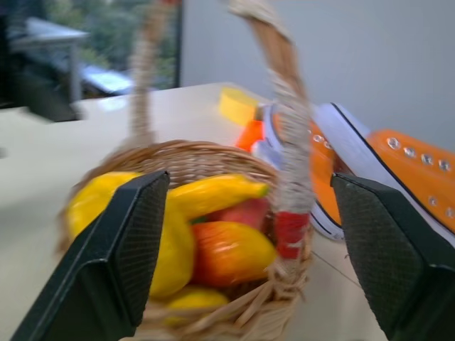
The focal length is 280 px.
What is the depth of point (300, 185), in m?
0.139
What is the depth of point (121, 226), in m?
0.065
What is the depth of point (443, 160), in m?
0.293
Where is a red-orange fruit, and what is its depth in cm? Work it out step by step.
Pixel: (232, 249)
Opposite edges: (233, 286), (234, 222)
Size in pixels = sqrt((234 - 233)^2 + (286 - 222)^2) = 64 px
Physical size: about 4.7 cm
Depth = focal length * physical size / size in pixels = 280 * 4.7 / 64 = 20.6 cm
